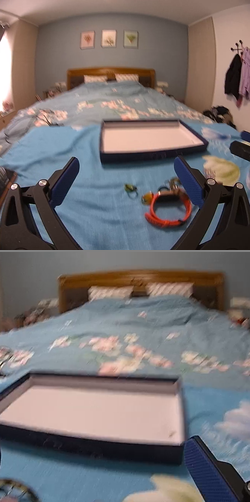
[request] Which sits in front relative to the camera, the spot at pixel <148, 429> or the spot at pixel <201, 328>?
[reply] the spot at pixel <148, 429>
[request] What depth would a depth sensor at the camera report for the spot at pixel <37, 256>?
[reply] 7.7 feet
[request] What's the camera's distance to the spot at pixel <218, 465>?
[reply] 0.3 feet
